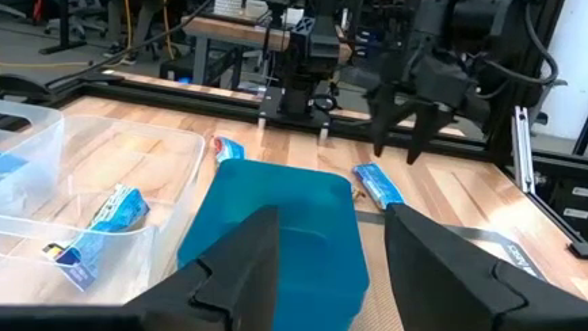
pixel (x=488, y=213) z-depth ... 58.3 centimetres
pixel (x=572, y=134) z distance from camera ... 327.1 centimetres
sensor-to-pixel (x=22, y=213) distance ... 38.6 centimetres
